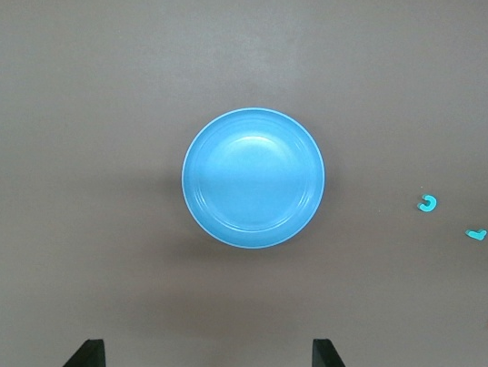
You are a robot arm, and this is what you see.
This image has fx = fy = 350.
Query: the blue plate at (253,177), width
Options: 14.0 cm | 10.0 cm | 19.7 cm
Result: 19.7 cm
